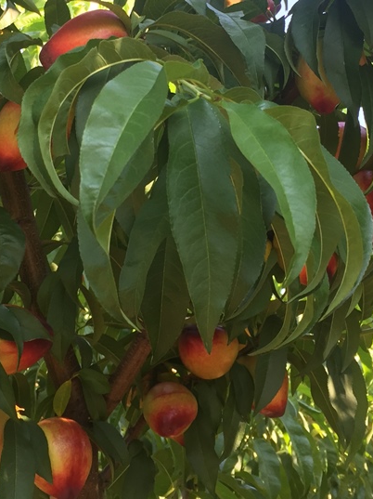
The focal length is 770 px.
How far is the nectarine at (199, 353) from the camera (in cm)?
78.1
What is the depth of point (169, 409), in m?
0.79
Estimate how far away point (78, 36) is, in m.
0.61
